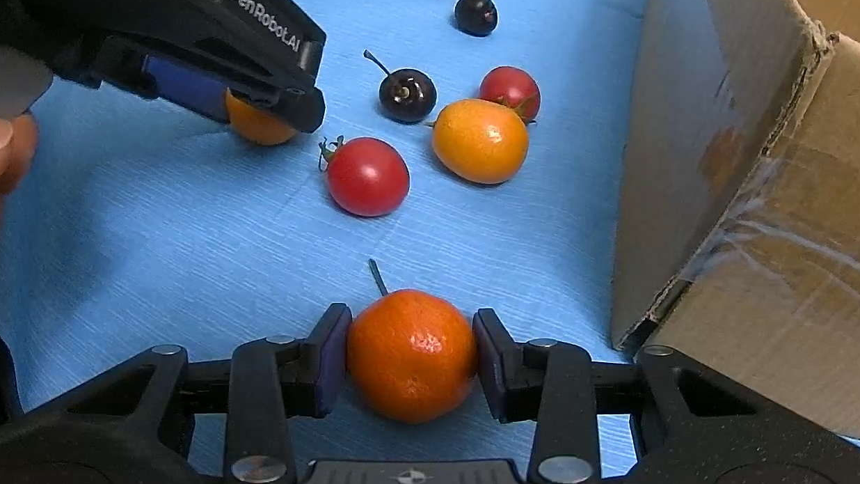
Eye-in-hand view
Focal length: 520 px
1. Edge to edge, how wide is the stemmed tangerine (centimetres)?
3.5 cm
2. Edge to edge, how wide is the red tomato (centimetres)?
3.3 cm
3. Hey, which is nearer the camera, the red tomato or the dark cherry?
The red tomato
4. Nearer to camera: the stemmed tangerine, or the oval orange fruit?
The stemmed tangerine
5. Could you estimate how far the open cardboard box is from the camera (centimetres)?
9.6 cm
